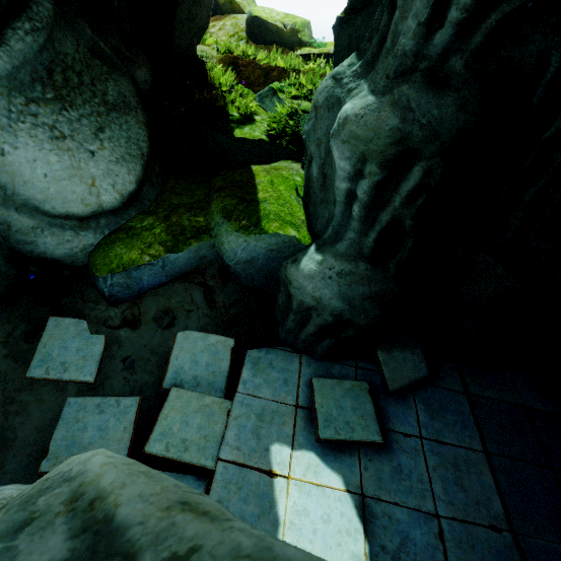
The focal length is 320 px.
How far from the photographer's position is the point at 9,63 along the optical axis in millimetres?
3214

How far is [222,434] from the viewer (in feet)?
12.3

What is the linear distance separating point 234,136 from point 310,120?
2.56m

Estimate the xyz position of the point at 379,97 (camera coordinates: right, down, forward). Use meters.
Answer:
(0.97, -1.79, 3.13)

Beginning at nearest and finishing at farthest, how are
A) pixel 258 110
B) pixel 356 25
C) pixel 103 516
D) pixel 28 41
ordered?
pixel 103 516
pixel 28 41
pixel 356 25
pixel 258 110

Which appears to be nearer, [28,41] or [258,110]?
[28,41]

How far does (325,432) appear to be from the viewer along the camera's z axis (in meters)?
3.88

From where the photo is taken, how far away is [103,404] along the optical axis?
389 cm

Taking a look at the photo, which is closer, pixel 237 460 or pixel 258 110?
pixel 237 460

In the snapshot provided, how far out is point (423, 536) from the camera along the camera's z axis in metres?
3.43

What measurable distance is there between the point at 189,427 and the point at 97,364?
4.69ft

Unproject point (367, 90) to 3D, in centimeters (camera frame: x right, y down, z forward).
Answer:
(92, -202, 340)

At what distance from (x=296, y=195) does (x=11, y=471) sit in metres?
4.76

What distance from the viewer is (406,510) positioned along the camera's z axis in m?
3.56

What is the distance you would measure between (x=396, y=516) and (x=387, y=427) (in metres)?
0.95

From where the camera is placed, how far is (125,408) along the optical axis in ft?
12.8

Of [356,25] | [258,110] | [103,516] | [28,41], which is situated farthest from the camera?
[258,110]

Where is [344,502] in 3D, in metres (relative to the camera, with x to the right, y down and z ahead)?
(0.65, 2.29, 3.48)

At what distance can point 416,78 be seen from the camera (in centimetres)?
301

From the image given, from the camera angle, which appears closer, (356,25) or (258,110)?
(356,25)

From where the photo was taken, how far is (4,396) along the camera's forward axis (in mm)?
3740

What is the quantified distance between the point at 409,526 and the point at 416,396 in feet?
5.20

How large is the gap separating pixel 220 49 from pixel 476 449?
10763mm
